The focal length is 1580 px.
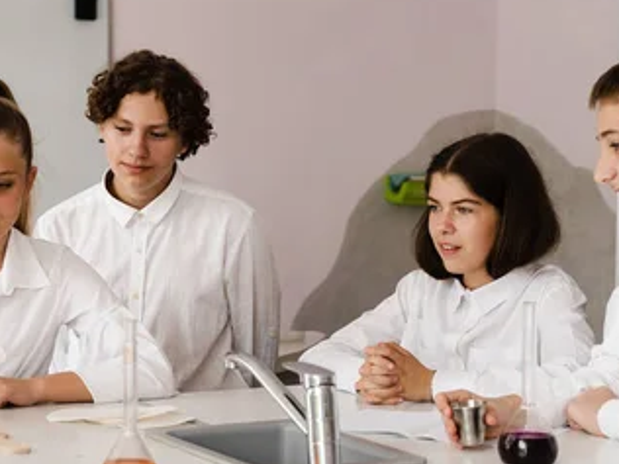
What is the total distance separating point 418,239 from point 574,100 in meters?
1.69

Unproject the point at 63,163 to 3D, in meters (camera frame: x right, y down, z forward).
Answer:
(-0.69, -0.19, 4.39)

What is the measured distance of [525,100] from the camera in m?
5.05

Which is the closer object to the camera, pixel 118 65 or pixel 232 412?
pixel 232 412

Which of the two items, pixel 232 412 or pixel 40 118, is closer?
pixel 232 412

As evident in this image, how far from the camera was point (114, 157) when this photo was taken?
3.45 m

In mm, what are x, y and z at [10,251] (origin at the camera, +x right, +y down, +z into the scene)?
(-542, 36, 2837)

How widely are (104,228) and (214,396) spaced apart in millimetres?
740

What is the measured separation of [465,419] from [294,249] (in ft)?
8.06

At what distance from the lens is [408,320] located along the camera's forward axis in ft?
10.8

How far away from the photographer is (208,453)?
7.40ft

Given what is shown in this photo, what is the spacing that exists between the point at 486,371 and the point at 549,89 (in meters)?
2.31

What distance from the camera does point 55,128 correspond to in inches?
172

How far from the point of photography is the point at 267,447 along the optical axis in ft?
8.39

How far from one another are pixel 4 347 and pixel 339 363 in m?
0.66

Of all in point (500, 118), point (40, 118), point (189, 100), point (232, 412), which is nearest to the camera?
point (232, 412)

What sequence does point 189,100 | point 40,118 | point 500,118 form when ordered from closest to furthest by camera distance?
point 189,100 → point 40,118 → point 500,118

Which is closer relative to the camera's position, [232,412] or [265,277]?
[232,412]

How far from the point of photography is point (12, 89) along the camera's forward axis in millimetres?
4314

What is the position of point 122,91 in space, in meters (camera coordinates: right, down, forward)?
(-0.41, -0.31, 3.44)

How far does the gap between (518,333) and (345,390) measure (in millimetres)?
368

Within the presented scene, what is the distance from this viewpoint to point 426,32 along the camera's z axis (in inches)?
198

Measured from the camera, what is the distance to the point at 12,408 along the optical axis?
269cm
